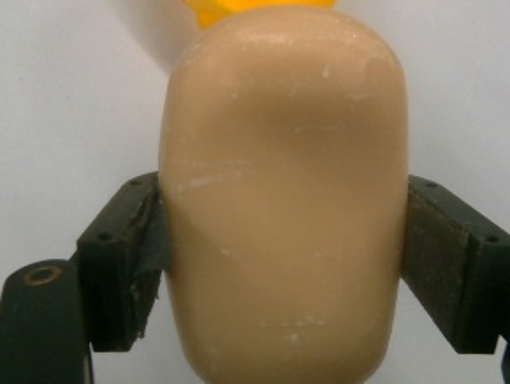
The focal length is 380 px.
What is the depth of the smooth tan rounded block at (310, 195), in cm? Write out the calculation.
Actual size ≈ 5.3 cm
Opposite edges: (164, 195), (405, 195)
Size in the image = 405 - 164 = 241 px
Depth = focal length · actual size / size in the image = 380 · 5.3 / 241 = 8.4 cm
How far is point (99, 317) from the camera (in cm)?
6.8
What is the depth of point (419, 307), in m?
0.161
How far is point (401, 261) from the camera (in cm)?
8.9
